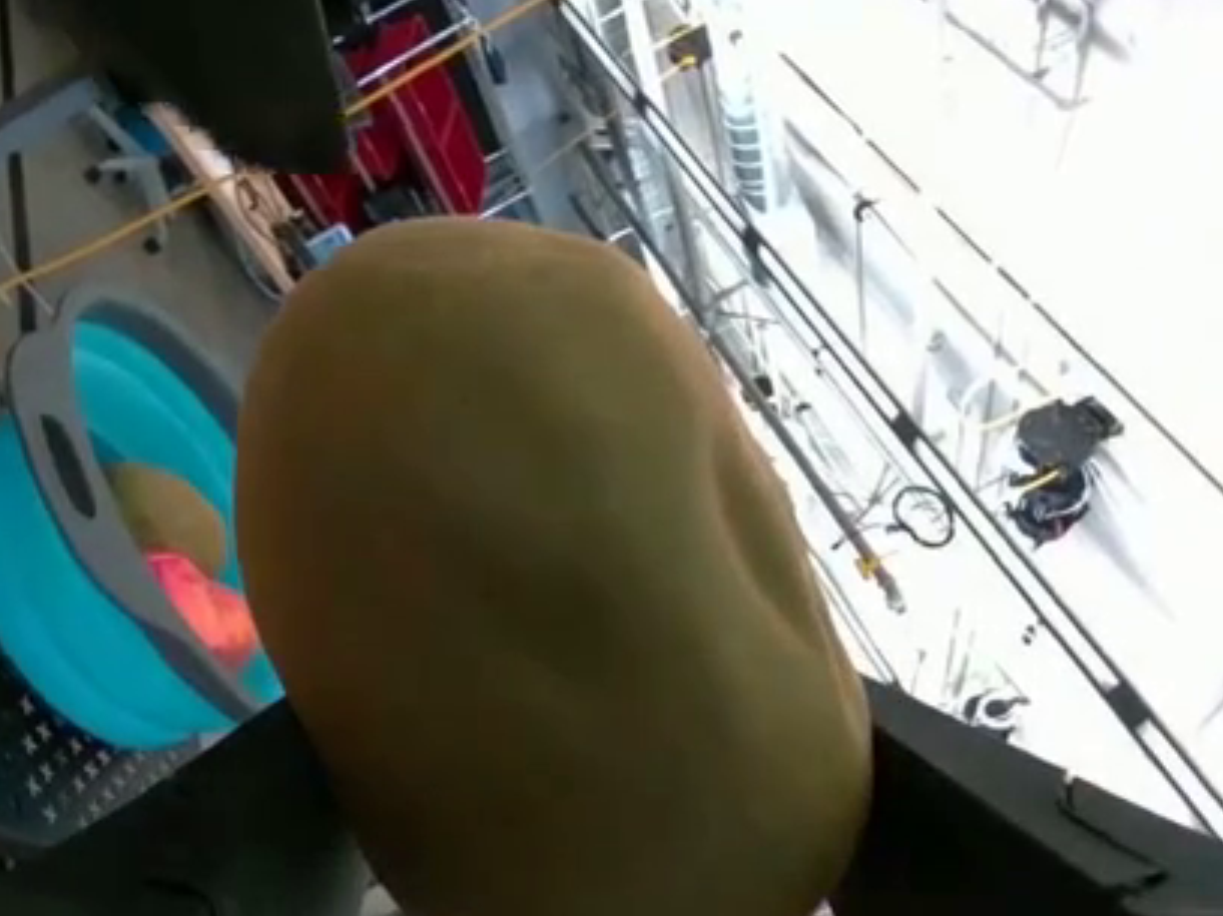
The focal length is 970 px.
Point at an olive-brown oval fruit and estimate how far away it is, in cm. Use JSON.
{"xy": [533, 587], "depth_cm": 7.5}
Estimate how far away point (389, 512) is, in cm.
7.6
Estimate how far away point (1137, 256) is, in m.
3.045
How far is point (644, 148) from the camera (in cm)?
479.6
